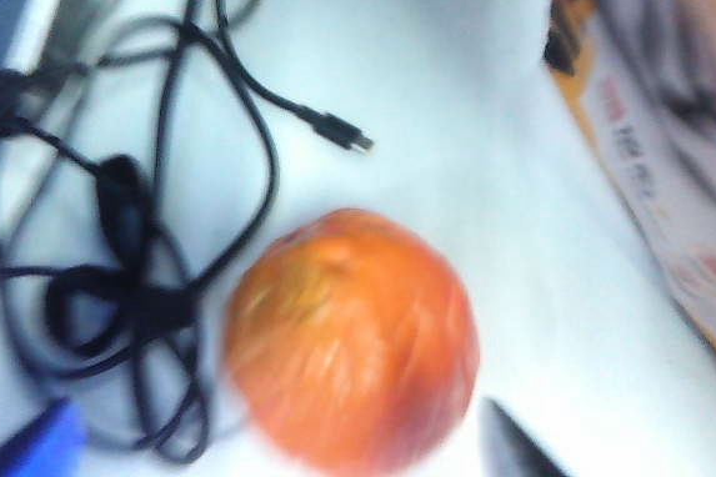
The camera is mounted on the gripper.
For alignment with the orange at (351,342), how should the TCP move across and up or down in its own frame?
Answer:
Right by 14 millimeters, down by 23 millimeters
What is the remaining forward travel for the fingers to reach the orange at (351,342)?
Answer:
37 millimeters
